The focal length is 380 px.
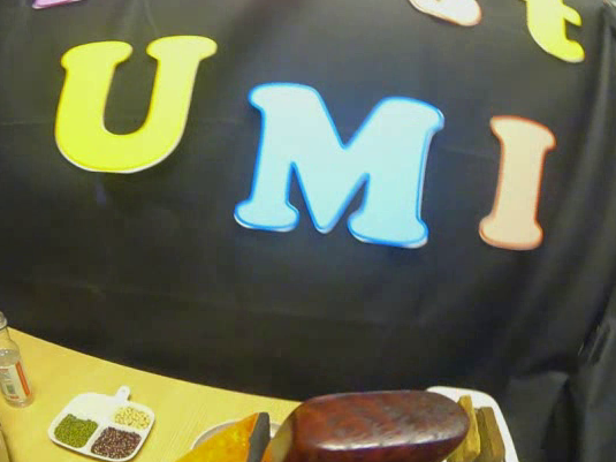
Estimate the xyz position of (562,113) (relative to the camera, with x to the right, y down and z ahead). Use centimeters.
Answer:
(68.1, -37.6, 77.3)

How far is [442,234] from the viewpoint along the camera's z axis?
0.79m

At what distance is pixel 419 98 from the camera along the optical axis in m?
0.73

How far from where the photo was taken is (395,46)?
27.71 inches

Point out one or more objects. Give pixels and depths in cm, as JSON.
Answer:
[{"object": "wooden spoon", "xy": [360, 457], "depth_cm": 4.9}, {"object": "chopstick holder", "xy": [474, 446], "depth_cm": 31.4}, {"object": "small bottle", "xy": [8, 373], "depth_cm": 42.3}]

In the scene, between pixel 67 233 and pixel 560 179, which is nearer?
pixel 67 233

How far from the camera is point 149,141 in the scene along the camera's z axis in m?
0.68

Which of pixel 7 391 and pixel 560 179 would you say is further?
pixel 560 179

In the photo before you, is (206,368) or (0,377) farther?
(206,368)

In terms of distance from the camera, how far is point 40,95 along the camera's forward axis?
0.63m

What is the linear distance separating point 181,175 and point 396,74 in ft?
1.67

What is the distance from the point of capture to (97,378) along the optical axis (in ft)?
1.99

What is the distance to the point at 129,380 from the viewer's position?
0.63 m

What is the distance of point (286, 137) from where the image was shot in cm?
71.6

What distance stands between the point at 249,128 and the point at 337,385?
27.39 inches

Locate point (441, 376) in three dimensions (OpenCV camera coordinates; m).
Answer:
(0.360, 0.425, 0.866)

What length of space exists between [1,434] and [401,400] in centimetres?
65.8

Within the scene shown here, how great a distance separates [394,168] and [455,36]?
41.8 cm
